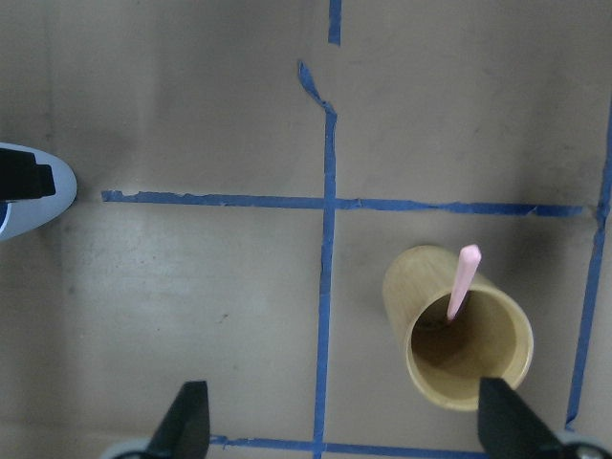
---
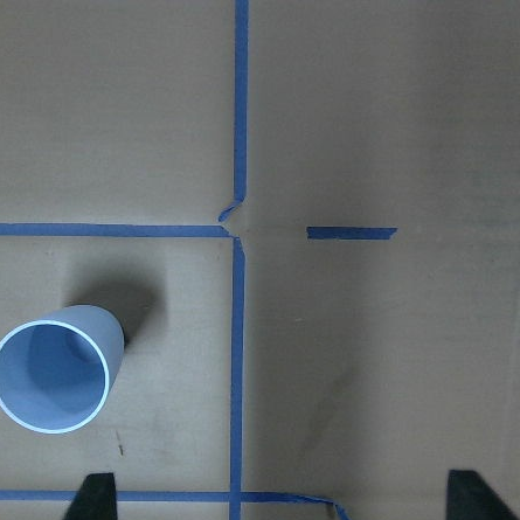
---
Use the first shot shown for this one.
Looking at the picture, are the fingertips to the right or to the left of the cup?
left
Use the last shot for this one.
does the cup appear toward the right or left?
left
